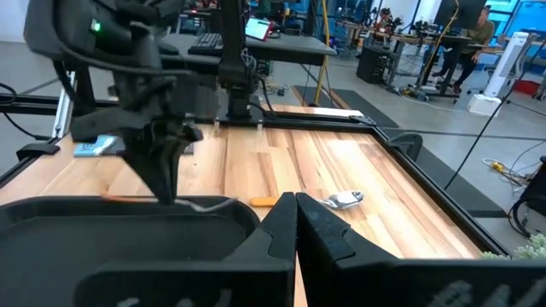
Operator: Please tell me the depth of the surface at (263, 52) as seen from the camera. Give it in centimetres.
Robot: 106.1 cm
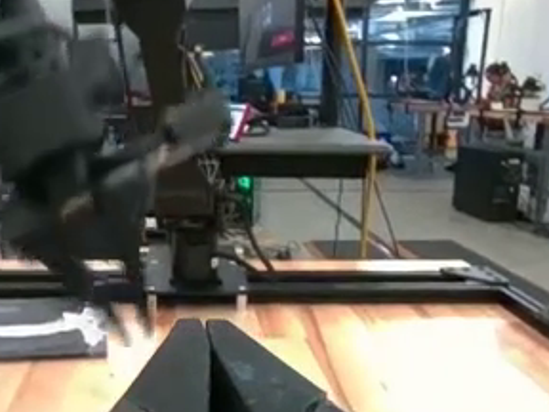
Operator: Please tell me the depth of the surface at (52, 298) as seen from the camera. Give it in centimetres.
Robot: 70.3 cm
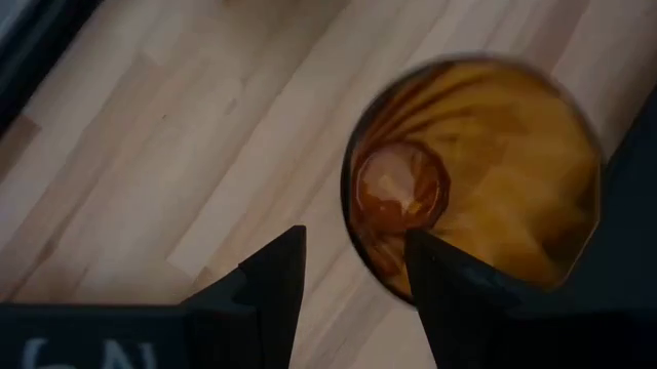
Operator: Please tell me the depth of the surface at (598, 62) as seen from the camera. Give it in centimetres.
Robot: 22.3 cm
